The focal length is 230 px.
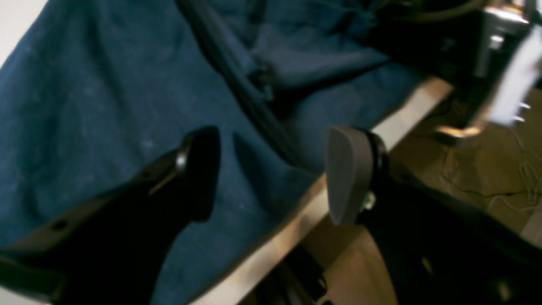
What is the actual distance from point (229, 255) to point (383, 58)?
172 millimetres

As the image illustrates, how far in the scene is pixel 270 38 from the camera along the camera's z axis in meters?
0.146

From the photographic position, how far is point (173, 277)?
0.432 ft

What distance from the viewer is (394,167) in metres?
0.079

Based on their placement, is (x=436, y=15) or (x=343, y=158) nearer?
(x=343, y=158)

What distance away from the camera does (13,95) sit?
0.381ft

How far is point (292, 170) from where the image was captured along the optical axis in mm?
144

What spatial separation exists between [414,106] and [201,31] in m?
0.161

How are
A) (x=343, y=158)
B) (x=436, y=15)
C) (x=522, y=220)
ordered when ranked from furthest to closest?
(x=522, y=220), (x=436, y=15), (x=343, y=158)

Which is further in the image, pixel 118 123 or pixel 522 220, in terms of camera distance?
pixel 522 220

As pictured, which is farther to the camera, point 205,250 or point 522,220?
point 522,220

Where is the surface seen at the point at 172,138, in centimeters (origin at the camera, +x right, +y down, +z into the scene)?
(-6.2, -1.0, 13.8)

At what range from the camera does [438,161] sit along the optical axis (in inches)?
41.86

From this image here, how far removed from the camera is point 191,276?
0.134 meters

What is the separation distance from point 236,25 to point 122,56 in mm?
70

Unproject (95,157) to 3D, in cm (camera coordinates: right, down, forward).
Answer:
(-10.2, 0.2, 12.9)

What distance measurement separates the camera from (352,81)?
0.537 ft

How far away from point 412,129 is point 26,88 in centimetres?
24.5

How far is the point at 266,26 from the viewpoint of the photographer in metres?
0.145

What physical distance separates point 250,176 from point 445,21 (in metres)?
0.138

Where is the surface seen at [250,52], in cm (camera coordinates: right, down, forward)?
(-1.5, -6.1, 13.8)

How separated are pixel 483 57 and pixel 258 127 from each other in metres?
0.126

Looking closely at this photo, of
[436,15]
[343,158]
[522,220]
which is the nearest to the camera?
[343,158]
